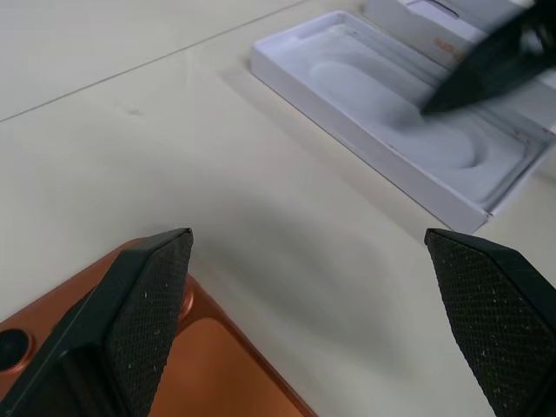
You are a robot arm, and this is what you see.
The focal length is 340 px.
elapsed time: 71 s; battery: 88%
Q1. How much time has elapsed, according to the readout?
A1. 71 seconds

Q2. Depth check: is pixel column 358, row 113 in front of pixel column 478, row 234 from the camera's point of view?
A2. No.

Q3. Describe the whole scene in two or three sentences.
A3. A pale, light-coloured surface fills most of the view, with an open white box or tray with a moulded inside at the upper right and another white item behind it. At the lower left is part of an orange-brown object with rounded features along its edge. Dark textured gripper fingers reach in from both sides, and a blurry dark shape hangs at the upper right.

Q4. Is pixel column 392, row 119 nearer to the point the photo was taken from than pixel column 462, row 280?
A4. No.

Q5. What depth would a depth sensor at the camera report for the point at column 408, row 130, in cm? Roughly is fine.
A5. 22 cm.

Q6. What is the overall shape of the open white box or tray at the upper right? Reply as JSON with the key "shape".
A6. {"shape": "rectangular"}

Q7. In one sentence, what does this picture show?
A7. It shows a close view past dark gripper fingers of a pale surface holding a white open box and part of an orange-brown object.

